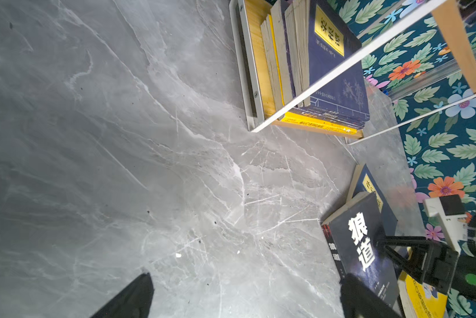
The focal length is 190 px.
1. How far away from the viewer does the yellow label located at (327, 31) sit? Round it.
0.26 m
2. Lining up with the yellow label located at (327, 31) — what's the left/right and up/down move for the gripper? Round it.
Right 0.11 m; up 0.13 m
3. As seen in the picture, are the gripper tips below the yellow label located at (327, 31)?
Yes
